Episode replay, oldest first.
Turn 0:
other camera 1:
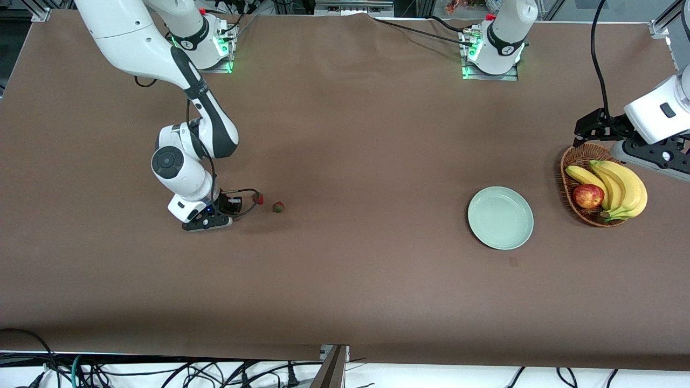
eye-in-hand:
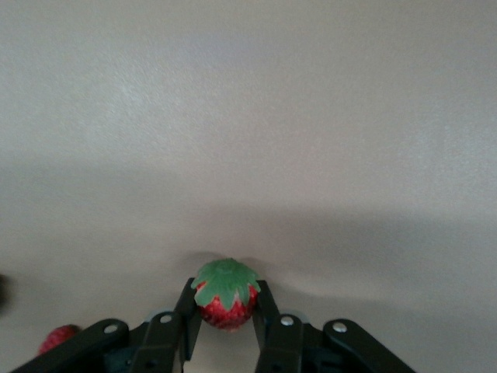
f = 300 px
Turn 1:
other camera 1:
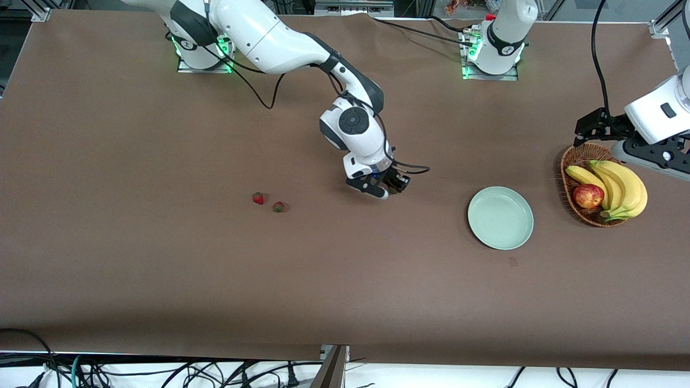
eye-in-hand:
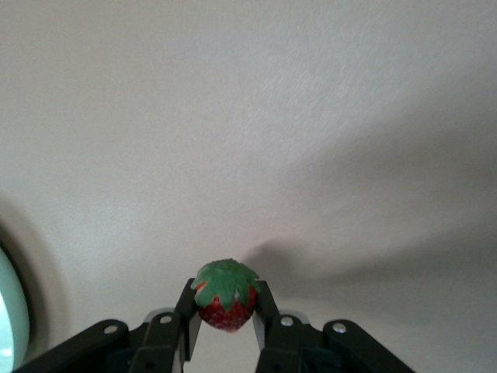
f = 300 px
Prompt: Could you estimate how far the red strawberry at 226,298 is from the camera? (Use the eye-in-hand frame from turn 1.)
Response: 13.4 centimetres

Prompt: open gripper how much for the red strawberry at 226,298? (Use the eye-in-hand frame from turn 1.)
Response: 3.1 centimetres

